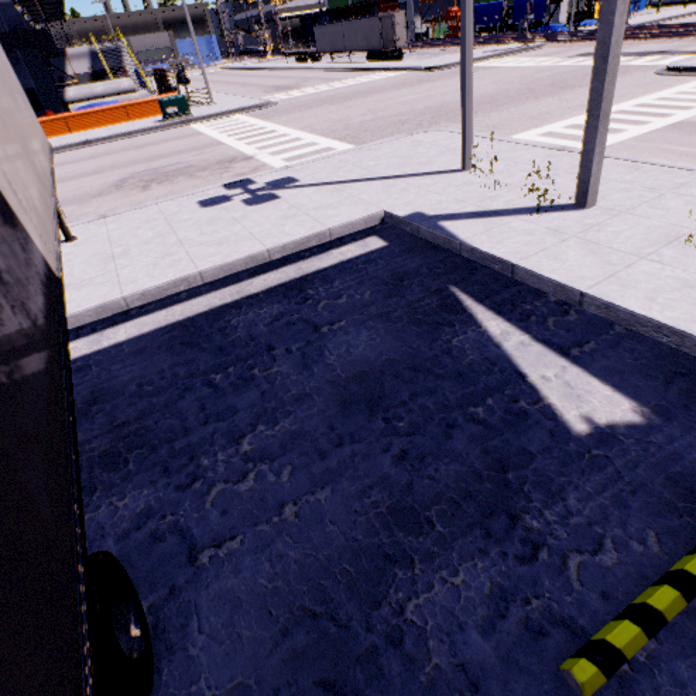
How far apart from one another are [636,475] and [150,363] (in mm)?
6326

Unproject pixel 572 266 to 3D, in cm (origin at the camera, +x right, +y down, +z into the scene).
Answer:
(310, -114, 609)

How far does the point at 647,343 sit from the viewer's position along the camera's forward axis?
588cm

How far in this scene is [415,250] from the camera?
27.9ft

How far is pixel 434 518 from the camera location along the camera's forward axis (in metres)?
4.42

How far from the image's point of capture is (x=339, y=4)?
69178mm

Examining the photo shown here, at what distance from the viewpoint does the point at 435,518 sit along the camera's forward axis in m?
4.42

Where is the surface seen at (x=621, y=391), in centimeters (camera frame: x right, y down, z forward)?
(327, 51, 532)

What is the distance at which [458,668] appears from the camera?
3507mm

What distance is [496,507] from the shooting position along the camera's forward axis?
4427 mm

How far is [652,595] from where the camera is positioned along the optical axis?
3.56 m

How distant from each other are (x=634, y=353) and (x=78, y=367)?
785 cm

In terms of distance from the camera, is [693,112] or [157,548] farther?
[693,112]

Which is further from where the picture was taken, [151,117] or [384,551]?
[151,117]

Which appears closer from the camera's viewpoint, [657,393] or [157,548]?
[157,548]

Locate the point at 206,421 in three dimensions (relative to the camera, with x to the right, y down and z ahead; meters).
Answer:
(-1.76, 0.90, 5.76)

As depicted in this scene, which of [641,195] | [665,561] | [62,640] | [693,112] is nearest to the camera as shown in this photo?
[62,640]

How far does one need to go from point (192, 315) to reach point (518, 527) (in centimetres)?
585

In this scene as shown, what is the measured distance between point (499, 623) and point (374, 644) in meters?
1.01

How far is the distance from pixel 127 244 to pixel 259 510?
6995mm

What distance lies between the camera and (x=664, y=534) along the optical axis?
404 cm

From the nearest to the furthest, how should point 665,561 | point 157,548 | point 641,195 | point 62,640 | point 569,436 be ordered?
point 62,640, point 665,561, point 157,548, point 569,436, point 641,195

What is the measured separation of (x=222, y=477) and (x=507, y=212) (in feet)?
20.9
